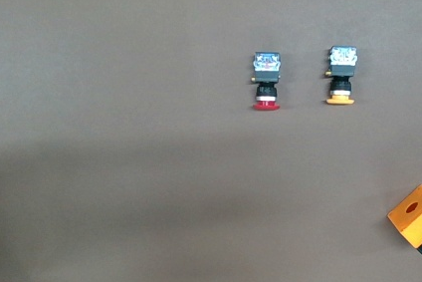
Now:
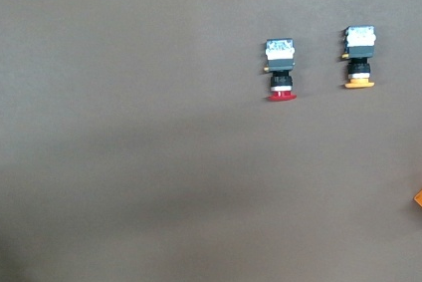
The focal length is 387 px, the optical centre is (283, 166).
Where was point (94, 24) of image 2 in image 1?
[98, 25]
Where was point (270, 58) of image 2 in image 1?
[257, 69]
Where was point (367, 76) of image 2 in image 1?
[348, 93]
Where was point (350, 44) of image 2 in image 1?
[333, 62]
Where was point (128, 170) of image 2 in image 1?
[117, 164]
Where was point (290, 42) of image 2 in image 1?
[276, 56]
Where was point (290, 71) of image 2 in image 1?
[275, 83]
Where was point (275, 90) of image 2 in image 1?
[260, 99]
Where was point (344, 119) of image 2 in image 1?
[325, 132]
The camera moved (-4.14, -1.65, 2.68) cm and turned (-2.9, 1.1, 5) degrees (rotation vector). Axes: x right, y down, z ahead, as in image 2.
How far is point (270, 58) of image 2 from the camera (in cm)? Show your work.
Match in image 1: (257, 69)
Lens distortion: small
Without the rotation = (257, 69) rotated by (2.9, -1.1, -5) degrees = (240, 51)
Shift in x = 240 - 270 = -30 px
Pixels from centre = 240 - 283 = -43 px
Depth = (focal length * move right - pixels from centre * move ahead) / shift = (387 * (-4.14) - (-43) * 2.68) / (-30) = (-1602.18 - (-115.24)) / (-30) = -1486.94 / (-30) = 49.6 cm
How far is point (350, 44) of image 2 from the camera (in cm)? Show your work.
Match in image 1: (333, 62)
Lens distortion: small
Without the rotation = (333, 62) rotated by (2.9, -1.1, -5) degrees = (316, 37)
Shift in x = 316 - 350 = -34 px
Pixels from centre = 316 - 283 = 33 px
Depth = (focal length * move right - pixels from centre * move ahead) / shift = (387 * (-4.14) - 33 * 2.68) / (-34) = (-1602.18 - 88.44) / (-34) = -1690.62 / (-34) = 49.7 cm
